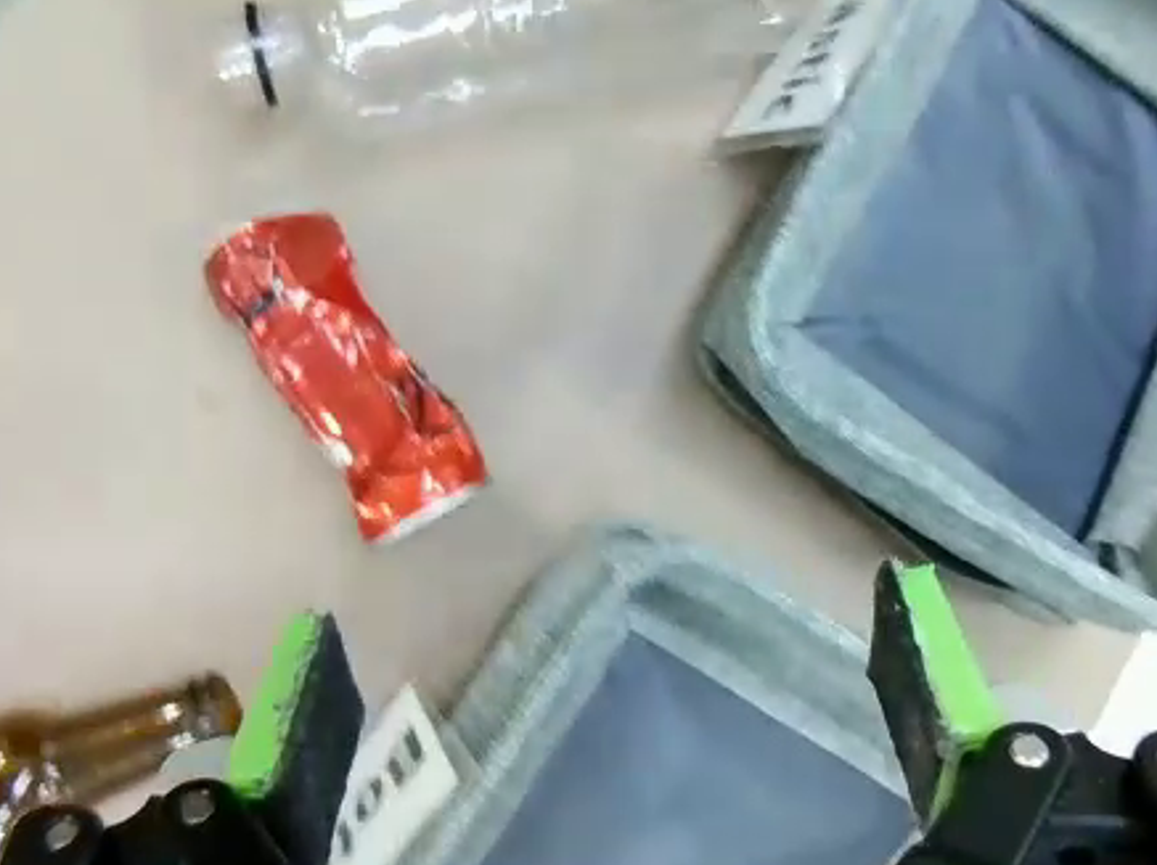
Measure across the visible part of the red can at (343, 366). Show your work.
Actual size ~ 11.9 cm
Edges: (252, 220), (436, 514)
Size in pixels = sqrt((436 - 252)**2 + (514 - 220)**2) = 347 px
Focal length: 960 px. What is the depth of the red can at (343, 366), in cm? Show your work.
Depth = focal length * actual size / size in pixels = 960 * 11.9 / 347 = 32.9 cm
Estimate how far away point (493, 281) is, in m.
0.374
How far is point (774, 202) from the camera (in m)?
0.383
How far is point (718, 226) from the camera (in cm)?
39.0
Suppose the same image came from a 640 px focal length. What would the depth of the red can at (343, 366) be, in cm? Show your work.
Depth = focal length * actual size / size in pixels = 640 * 11.9 / 347 = 21.9 cm
